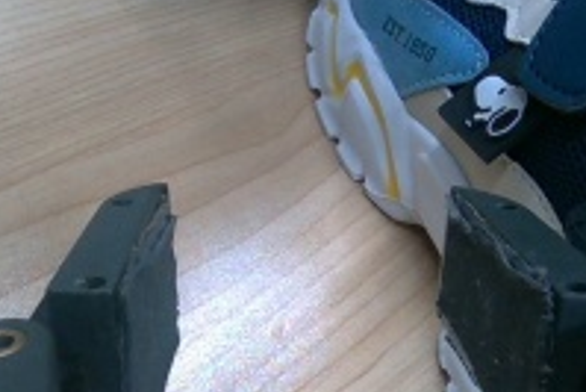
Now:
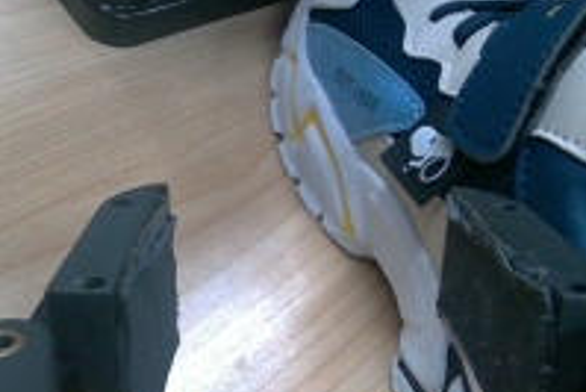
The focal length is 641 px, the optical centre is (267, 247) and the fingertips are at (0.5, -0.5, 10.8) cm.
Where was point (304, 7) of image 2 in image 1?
out of view
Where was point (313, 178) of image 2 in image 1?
[355, 137]
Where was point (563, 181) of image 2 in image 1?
out of view
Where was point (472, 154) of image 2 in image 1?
[553, 104]
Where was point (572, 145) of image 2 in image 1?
out of view
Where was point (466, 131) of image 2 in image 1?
[545, 78]
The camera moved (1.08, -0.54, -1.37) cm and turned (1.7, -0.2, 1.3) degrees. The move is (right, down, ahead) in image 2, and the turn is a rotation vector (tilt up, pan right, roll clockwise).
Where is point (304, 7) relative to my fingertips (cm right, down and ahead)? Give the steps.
In image 1: out of view, so can't triangulate
Depth by eye ≈ 21.6 cm
Right of the camera = (x - centre x) · depth / focal length = (304 - 267) · 21.6 / 641 = 1.2 cm
Down from the camera = (y - centre y) · depth / focal length = (7 - 247) · 21.6 / 641 = -8.1 cm
Offset = (right, down, depth) - fingertips = (1.2, -8.1, 21.6) - (0.5, -0.5, 10.8) = (0.7, -7.6, 10.8) cm
Between the fingers? no
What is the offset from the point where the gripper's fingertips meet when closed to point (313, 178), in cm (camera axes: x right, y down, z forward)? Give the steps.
In image 1: (355, 137)
Lens distortion: small
With the camera's turn undone = (355, 137) rotated by (-1.7, 0.2, -1.3) degrees = (355, 154)
Disparity in x = 355 - 313 = 42 px
Pixels from centre = 355 - 267 = 88 px
Depth = (focal length · move right - pixels from centre · move ahead) / disparity = (641 · 1.08 - 88 · (-1.37)) / 42 = (692.28 - (-120.56)) / 42 = 812.84 / 42 = 19.4 cm
Right of the camera = (x - centre x) · depth / focal length = (313 - 267) · 19.4 / 641 = 1.4 cm
Down from the camera = (y - centre y) · depth / focal length = (178 - 247) · 19.4 / 641 = -2.1 cm
Offset = (right, down, depth) - fingertips = (1.4, -2.1, 19.4) - (0.5, -0.5, 10.8) = (0.9, -1.6, 8.6) cm
Between the fingers? no
